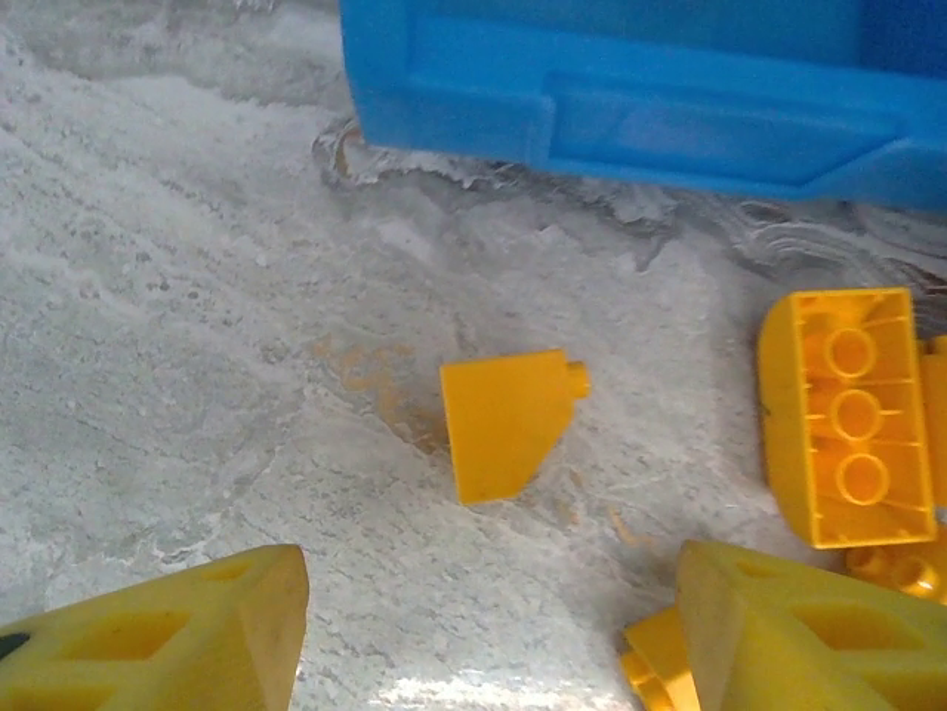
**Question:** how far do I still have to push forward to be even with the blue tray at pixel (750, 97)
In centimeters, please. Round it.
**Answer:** Around 6 centimeters to go.

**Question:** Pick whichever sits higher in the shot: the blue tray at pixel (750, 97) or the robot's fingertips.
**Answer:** In the shot, the blue tray at pixel (750, 97) appears higher than the robot's fingertips.

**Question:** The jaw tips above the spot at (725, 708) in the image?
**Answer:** Yes.

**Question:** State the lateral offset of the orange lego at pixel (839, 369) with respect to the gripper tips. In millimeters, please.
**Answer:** Probably 90 millimeters right.

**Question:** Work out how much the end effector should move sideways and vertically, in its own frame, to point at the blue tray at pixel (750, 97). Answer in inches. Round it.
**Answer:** Move 2 inches right and 3 inches up.

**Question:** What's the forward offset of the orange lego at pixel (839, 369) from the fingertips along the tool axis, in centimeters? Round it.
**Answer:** Approximately 6 centimeters.

